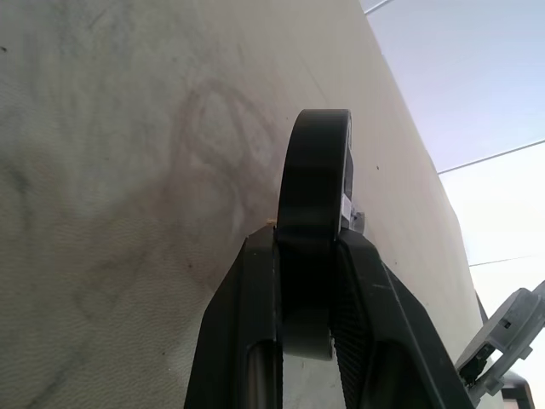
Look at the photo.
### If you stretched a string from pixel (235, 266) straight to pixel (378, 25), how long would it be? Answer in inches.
21.6

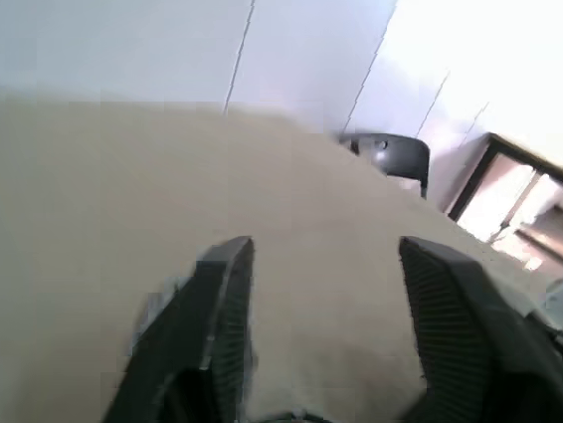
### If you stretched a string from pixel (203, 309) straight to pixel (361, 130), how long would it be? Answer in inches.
39.4

